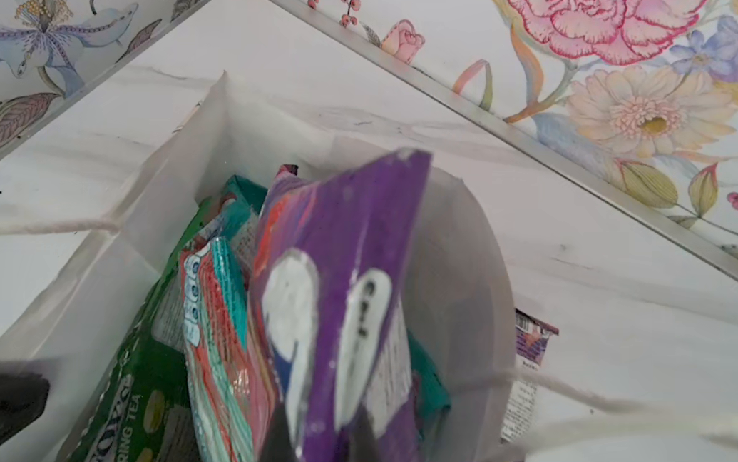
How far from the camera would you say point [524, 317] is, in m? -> ~0.439 metres.
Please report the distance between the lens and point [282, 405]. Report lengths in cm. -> ~8.8 centimetres.
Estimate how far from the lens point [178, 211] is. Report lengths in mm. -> ~211 millimetres.
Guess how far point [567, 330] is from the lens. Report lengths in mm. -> ~475 millimetres.
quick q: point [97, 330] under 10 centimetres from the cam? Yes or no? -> No.
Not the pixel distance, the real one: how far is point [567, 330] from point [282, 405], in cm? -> ~43.5 centimetres.
